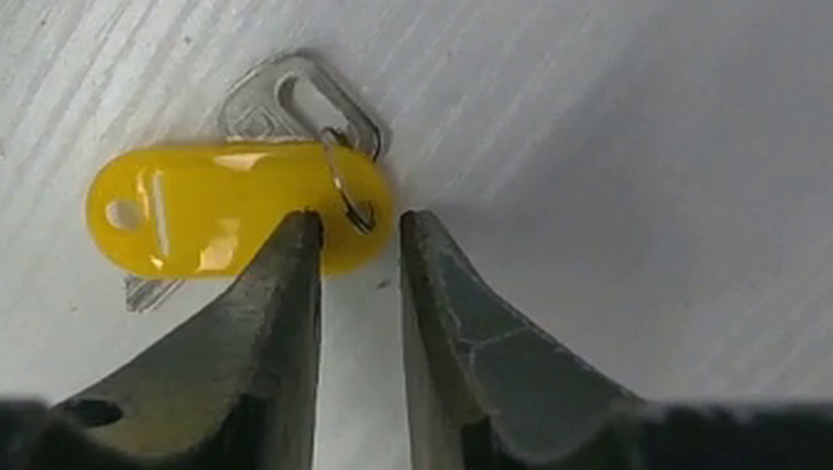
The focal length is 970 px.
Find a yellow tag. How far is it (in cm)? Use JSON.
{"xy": [171, 209], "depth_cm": 15.3}
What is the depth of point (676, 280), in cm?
14.8
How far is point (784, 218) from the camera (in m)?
0.14
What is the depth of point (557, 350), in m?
0.09
